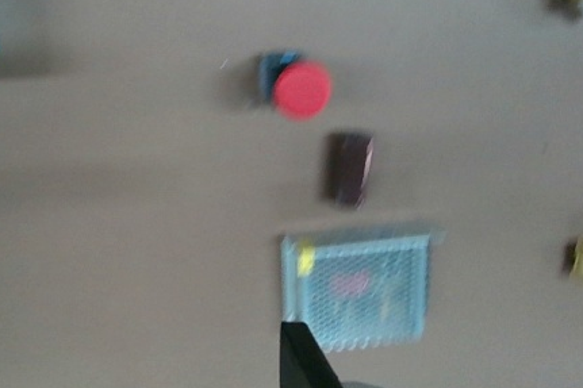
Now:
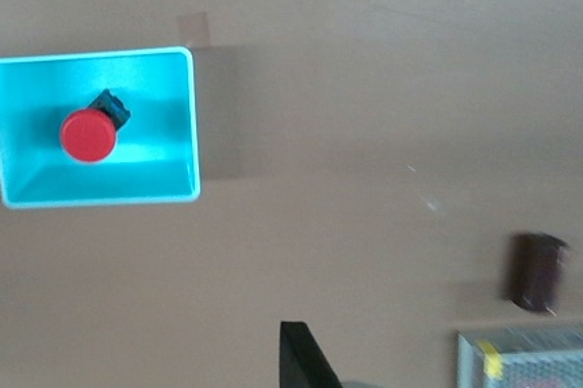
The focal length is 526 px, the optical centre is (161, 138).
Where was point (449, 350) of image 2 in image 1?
[274, 254]
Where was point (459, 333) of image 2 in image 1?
[283, 236]
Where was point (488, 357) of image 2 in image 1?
[303, 252]
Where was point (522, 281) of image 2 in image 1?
[336, 179]
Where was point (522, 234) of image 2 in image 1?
[335, 133]
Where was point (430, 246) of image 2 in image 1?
[250, 147]
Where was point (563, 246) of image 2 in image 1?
[372, 142]
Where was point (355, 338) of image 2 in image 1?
[181, 246]
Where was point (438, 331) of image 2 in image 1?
[263, 236]
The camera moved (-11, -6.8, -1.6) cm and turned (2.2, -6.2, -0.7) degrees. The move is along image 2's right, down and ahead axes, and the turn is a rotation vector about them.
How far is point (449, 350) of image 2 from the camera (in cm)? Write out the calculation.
Same point in image 1: (274, 254)
Lens distortion: small
With the camera's turn undone = (274, 254) rotated by (-2.2, 6.2, 0.7) degrees = (335, 281)
Shift in x = 335 - 449 = -114 px
Pixels from centre = 335 - 161 = 174 px
Depth = (focal length * move right - pixels from centre * move ahead) / shift = (526 * (-11) - 174 * (-1.6)) / (-114) = (-5786 - (-278.4)) / (-114) = -5507.6 / (-114) = 48.3 cm
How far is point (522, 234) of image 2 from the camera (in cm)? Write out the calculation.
Same point in image 1: (335, 133)
Lens distortion: small
With the camera's turn undone = (335, 133) rotated by (-2.2, 6.2, 0.7) degrees = (401, 156)
Shift in x = 401 - 522 = -121 px
Pixels from centre = 401 - 161 = 240 px
Depth = (focal length * move right - pixels from centre * move ahead) / shift = (526 * (-11) - 240 * (-1.6)) / (-121) = (-5786 - (-384)) / (-121) = -5402 / (-121) = 44.6 cm
